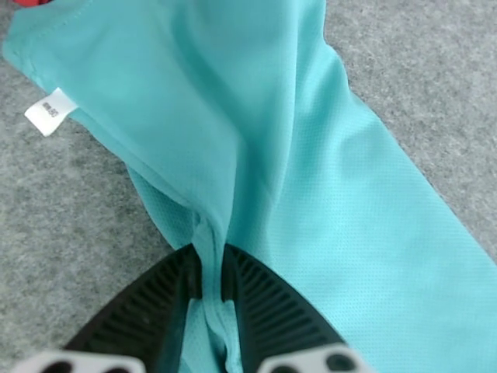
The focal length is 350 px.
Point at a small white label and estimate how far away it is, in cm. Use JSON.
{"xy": [50, 110], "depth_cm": 15.2}
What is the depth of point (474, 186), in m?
0.174
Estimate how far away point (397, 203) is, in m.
0.151
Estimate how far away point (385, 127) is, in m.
0.159
